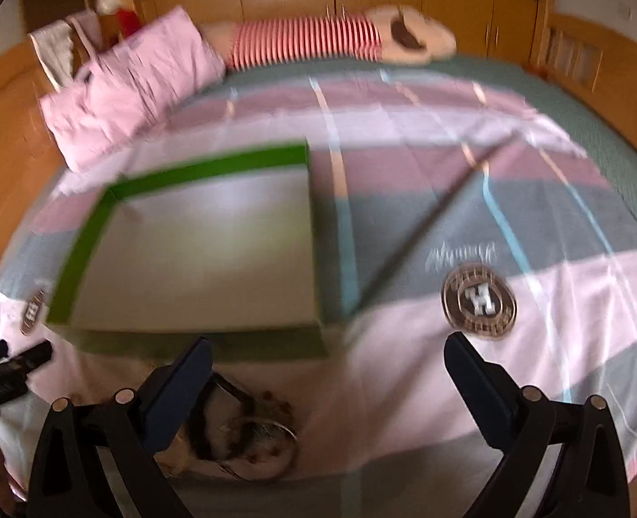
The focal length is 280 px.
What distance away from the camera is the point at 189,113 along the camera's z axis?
562mm

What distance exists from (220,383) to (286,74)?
79.1 cm

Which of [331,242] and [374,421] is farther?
[331,242]

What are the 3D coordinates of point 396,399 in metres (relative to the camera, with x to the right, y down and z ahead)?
(0.059, 0.107, 0.187)

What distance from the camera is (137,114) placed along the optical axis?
1.667ft

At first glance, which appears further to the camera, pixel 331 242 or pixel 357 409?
pixel 331 242

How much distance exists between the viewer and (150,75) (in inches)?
20.07

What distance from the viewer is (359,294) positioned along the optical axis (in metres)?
0.245

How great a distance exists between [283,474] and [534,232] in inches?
14.47

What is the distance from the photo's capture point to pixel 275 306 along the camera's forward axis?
244mm

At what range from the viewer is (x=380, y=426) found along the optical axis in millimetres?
176

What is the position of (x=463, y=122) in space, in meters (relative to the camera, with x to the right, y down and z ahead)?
(0.276, -0.263, 0.436)

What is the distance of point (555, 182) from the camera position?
12.79 inches

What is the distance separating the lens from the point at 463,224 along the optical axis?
28.0 centimetres

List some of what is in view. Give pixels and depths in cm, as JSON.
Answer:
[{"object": "striped plush toy", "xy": [334, 40], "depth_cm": 73.6}, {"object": "pink pillow", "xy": [135, 85], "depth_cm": 47.8}]

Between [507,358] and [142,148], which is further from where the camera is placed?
[142,148]

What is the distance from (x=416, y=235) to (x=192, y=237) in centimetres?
25.4

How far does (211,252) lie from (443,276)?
0.241m
